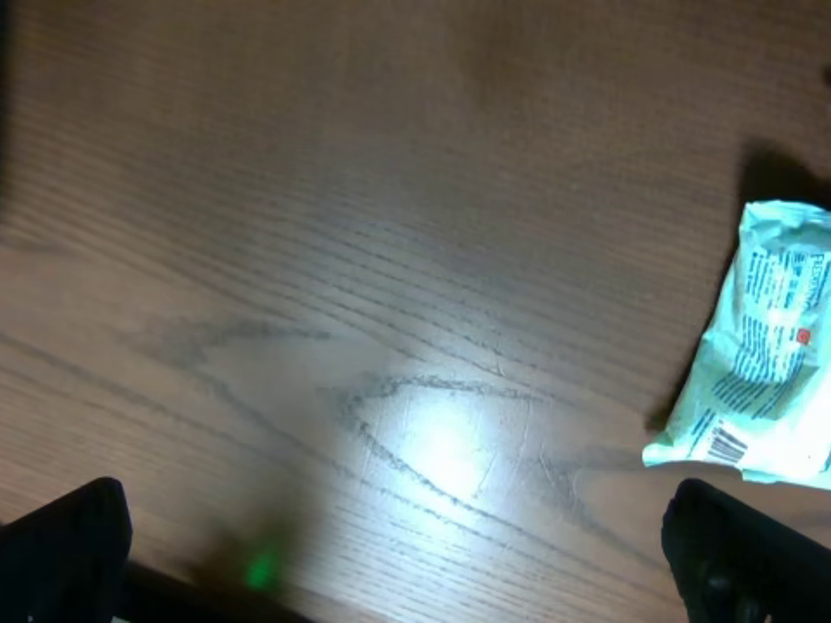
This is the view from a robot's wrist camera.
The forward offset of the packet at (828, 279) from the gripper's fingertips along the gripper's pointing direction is 0.11 m.
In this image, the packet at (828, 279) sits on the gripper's right.
